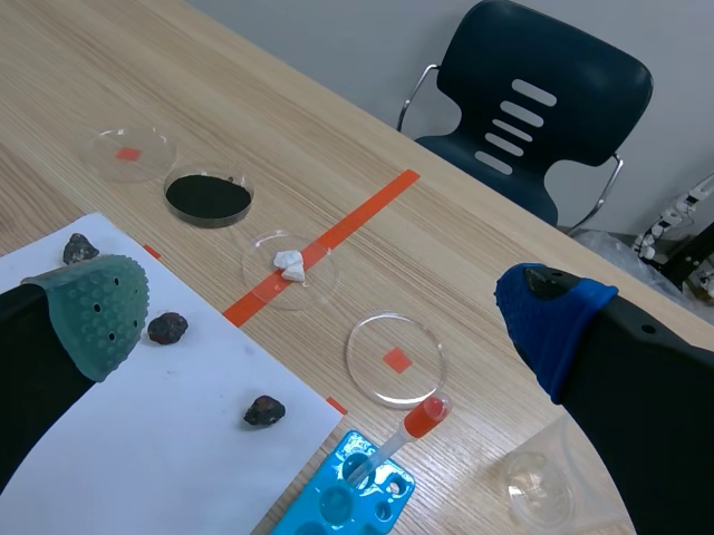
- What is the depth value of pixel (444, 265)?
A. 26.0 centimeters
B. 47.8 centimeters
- B
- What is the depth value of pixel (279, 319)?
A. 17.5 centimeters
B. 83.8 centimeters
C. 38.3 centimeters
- C
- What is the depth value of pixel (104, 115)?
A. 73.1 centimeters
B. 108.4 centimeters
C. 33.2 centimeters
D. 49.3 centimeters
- D
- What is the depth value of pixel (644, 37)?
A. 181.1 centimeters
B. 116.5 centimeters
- B
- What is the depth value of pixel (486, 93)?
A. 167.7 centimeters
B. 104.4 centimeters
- B
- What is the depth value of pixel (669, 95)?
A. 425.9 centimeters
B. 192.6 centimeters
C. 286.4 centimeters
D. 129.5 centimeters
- D
